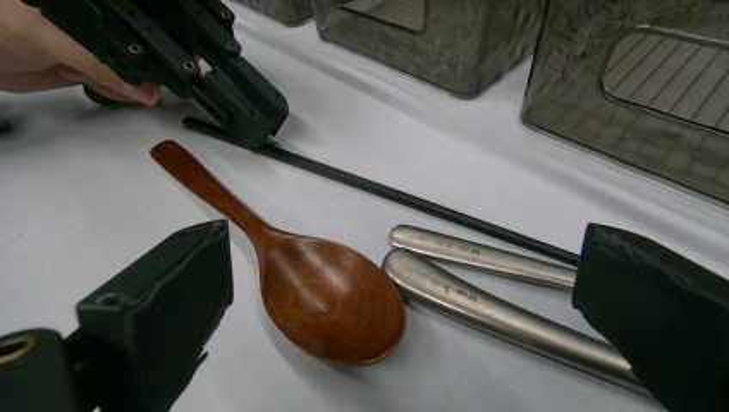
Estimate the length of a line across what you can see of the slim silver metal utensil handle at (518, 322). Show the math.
Actual size ≈ 1.3 cm
Edges: (510, 340), (525, 309)
Apparent size = sqrt((525 - 510)^2 + (340 - 309)^2) = 34 px
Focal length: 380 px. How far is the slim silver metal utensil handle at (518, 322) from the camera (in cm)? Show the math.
Distance = focal length * actual size / apparent size = 380 * 1.3 / 34 = 14.5 cm
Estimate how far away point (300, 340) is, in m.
0.124
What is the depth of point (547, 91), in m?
0.183
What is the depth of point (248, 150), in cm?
21.6
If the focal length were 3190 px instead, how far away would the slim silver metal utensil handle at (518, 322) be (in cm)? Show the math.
Distance = focal length * actual size / apparent size = 3190 * 1.3 / 34 = 122.0 cm
